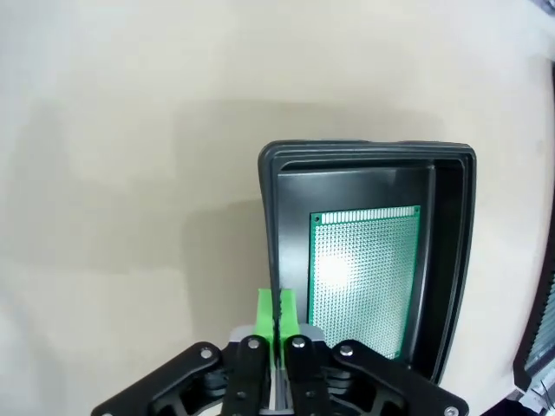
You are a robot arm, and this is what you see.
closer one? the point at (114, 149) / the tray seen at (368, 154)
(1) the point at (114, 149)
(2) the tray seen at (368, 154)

(2) the tray seen at (368, 154)

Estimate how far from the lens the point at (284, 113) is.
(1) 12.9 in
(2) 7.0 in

(2) 7.0 in

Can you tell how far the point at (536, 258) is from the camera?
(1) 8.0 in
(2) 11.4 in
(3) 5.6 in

(2) 11.4 in

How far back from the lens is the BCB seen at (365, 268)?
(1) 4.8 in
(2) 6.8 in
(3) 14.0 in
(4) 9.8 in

(2) 6.8 in

